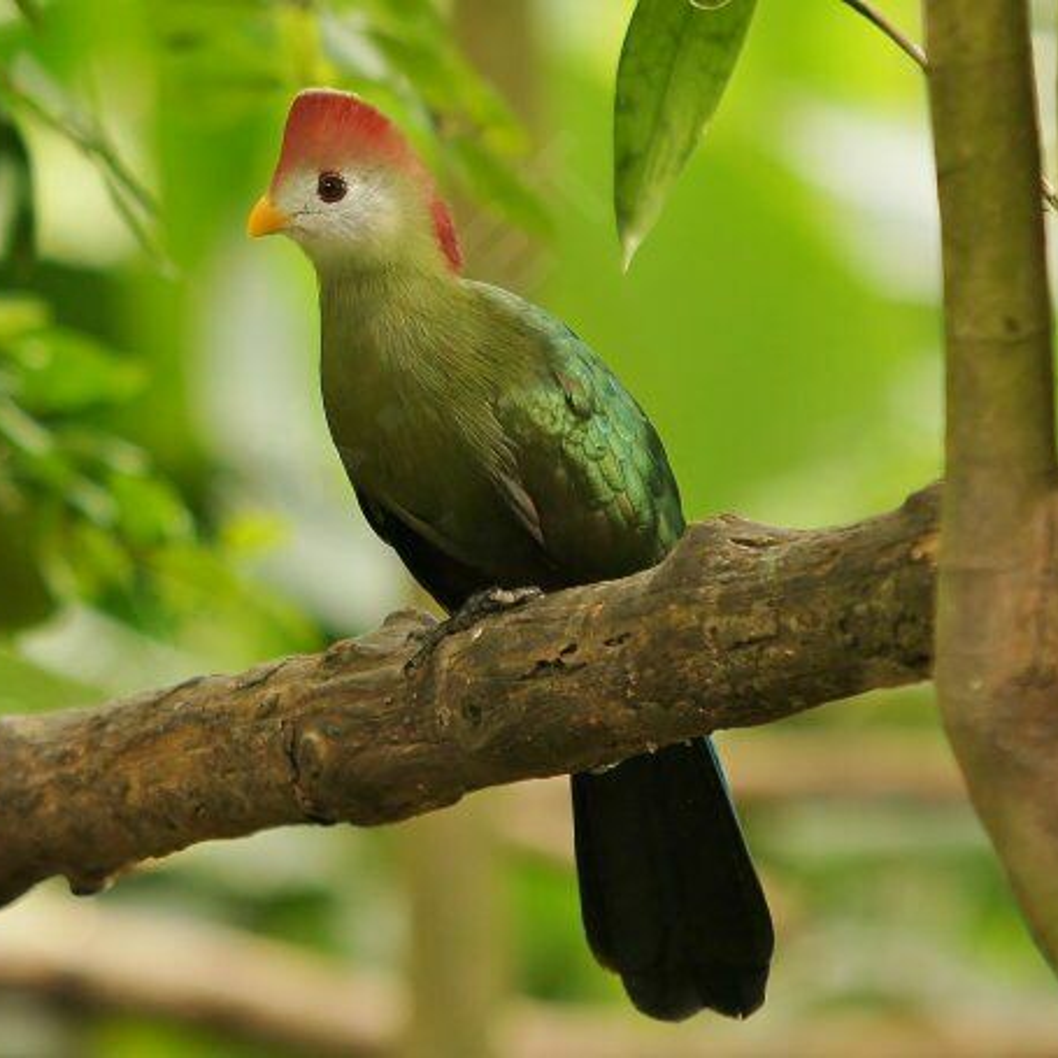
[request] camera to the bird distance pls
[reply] 4.9 ft
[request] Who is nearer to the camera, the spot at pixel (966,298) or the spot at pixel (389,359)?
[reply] the spot at pixel (966,298)
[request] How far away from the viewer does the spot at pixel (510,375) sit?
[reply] 4.8 ft
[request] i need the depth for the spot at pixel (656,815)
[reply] 5.0 ft
